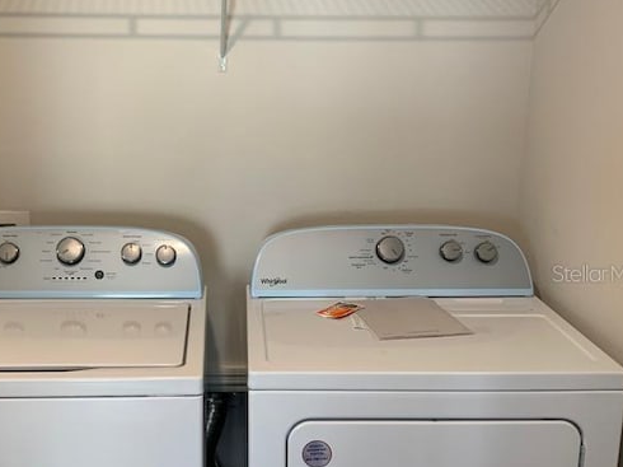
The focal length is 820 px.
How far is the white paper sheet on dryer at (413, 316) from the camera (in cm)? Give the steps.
Edges: (356, 313), (470, 334)
Physical size ~ 25.3 cm
Size in pixels = sqrt((470 - 356)**2 + (334 - 313)**2) = 116 px
Depth = focal length * physical size / size in pixels = 820 * 25.3 / 116 = 178.8 cm
